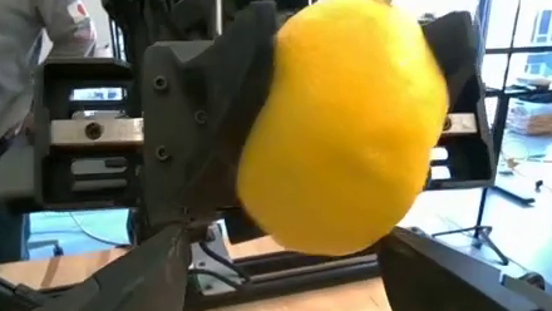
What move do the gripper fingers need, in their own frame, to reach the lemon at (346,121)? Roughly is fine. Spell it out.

One centimetre to the right, then four centimetres up, then two centimetres back.

